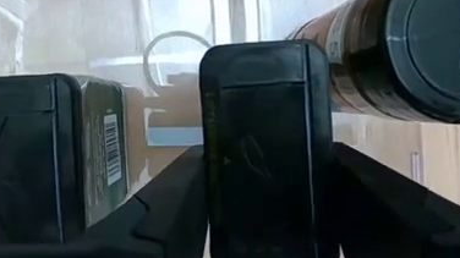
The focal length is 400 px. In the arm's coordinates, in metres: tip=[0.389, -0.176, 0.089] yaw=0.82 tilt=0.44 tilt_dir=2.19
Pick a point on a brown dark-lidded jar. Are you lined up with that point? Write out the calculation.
Brown dark-lidded jar: at (444, 37)
Spot straight below the gripper: (264, 160)
Offset right in the image ≈ 0.044 m
Offset up in the image ≈ 0.032 m
Image right, in the arm's axes = (cos(yaw), sin(yaw)) = (cos(0.82), sin(0.82)) = (0.682, 0.731)
Image up, in the arm's axes = (-sin(yaw), cos(yaw)) = (-0.731, 0.682)
Move = offset right · image right + offset up · image up = 0.044 · (0.682, 0.731) + 0.032 · (-0.731, 0.682) = (0.007, 0.054) m
New position = tip + move = (0.389, -0.176) + (0.007, 0.054) = (0.396, -0.122) m
Distance to move = √(0.007² + 0.054²) = 0.054 m
Lined up (within 0.02 m)? 0.054 ≥ 0.02, so no
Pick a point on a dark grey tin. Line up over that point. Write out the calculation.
Dark grey tin: at (268, 116)
Spot straight below the gripper: (264, 160)
Offset right in the image ≈ -0.002 m
Offset up in the image ≈ 0.012 m
Image right, in the arm's axes = (cos(yaw), sin(yaw)) = (cos(0.82), sin(0.82)) = (0.682, 0.731)
Image up, in the arm's axes = (-sin(yaw), cos(yaw)) = (-0.731, 0.682)
Move = offset right · image right + offset up · image up = -0.002 · (0.682, 0.731) + 0.012 · (-0.731, 0.682) = (-0.010, 0.007) m
New position = tip + move = (0.389, -0.176) + (-0.010, 0.007) = (0.379, -0.169) m
Distance to move = √((-0.010)² + 0.007²) = 0.012 m
Lined up to begin with (within 0.02 m)? 0.012 < 0.02, so yes
